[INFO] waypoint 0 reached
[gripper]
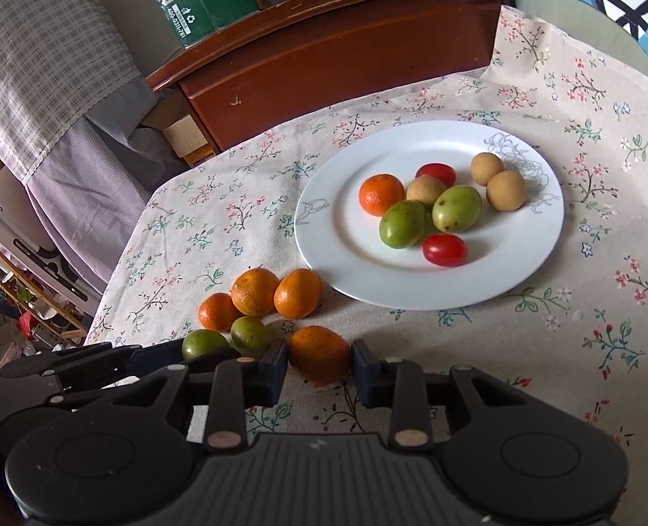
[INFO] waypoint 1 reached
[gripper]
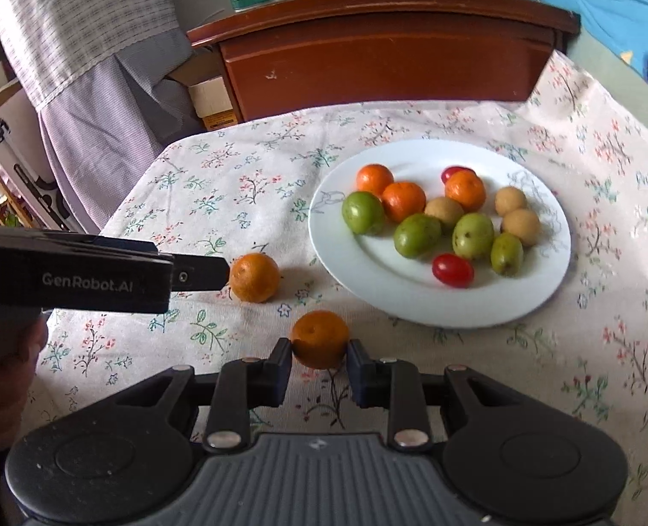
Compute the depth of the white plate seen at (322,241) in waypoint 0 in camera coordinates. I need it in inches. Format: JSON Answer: {"estimate_in": 8.9}
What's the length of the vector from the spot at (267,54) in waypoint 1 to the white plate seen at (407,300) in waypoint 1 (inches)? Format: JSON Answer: {"estimate_in": 13.7}
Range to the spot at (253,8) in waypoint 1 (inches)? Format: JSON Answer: {"estimate_in": 11.1}
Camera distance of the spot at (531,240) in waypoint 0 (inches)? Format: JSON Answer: {"estimate_in": 6.5}
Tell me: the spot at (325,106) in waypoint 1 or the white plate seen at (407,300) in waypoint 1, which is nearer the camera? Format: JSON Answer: {"estimate": "white plate seen at (407,300) in waypoint 1"}
